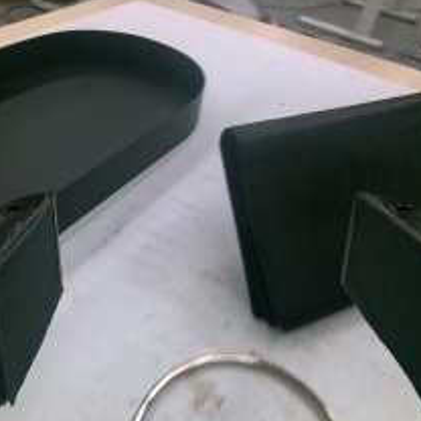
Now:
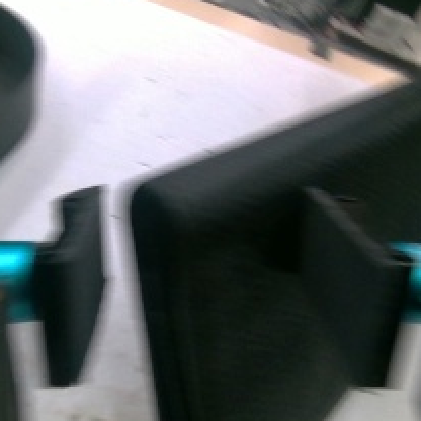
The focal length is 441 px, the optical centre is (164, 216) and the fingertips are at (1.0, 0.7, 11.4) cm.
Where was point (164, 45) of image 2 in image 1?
[298, 80]
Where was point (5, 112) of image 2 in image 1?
[173, 121]
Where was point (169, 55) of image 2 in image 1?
[300, 88]
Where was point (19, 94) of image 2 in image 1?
[185, 110]
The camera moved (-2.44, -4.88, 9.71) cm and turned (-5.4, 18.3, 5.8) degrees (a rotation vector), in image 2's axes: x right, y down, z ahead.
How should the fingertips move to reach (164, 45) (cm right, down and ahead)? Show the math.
In image 1: (298, 80)
Lens distortion: small
Without the rotation = (298, 80) rotated by (5.4, -18.3, -5.8) degrees = (139, 33)
Shift in x = 139 - 164 = -25 px
Pixels from centre = 139 - 164 = -25 px
Depth = (focal length × move right - pixels from centre × move ahead) / shift = (441 × (-2.44) - (-25) × 9.71) / (-25) = (-1076.04 - (-242.75)) / (-25) = -833.29 / (-25) = 33.3 cm
Right of the camera = (x - centre x) × depth / focal length = (164 - 164) × 33.3 / 441 = 0.0 cm
Down from the camera = (y - centre y) × depth / focal length = (45 - 216) × 33.3 / 441 = -12.9 cm
Offset = (right, down, depth) - fingertips = (0.0, -12.9, 33.3) - (1.0, 0.7, 11.4) = (-1.0, -13.6, 21.9) cm
Between the fingers? no
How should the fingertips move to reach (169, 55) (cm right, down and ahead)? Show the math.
In image 1: (300, 88)
Lens distortion: small
Without the rotation = (300, 88) rotated by (5.4, -18.3, -5.8) degrees = (142, 42)
Shift in x = 142 - 169 = -27 px
Pixels from centre = 142 - 164 = -22 px
Depth = (focal length × move right - pixels from centre × move ahead) / shift = (441 × (-2.44) - (-22) × 9.71) / (-27) = (-1076.04 - (-213.62)) / (-27) = -862.42 / (-27) = 31.9 cm
Right of the camera = (x - centre x) × depth / focal length = (169 - 164) × 31.9 / 441 = 0.4 cm
Down from the camera = (y - centre y) × depth / focal length = (55 - 216) × 31.9 / 441 = -11.6 cm
Offset = (right, down, depth) - fingertips = (0.4, -11.6, 31.9) - (1.0, 0.7, 11.4) = (-0.6, -12.3, 20.5) cm
Between the fingers? no
